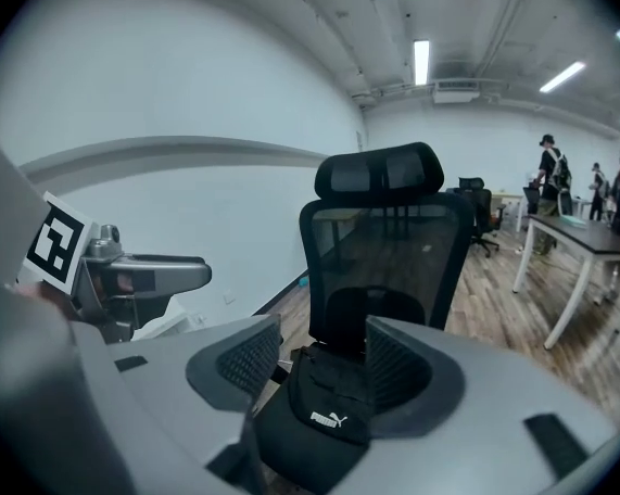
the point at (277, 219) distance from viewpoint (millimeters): 1521
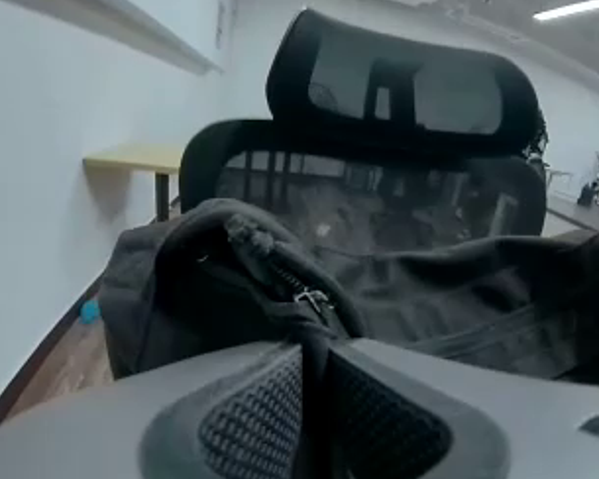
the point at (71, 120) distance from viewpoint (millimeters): 1007
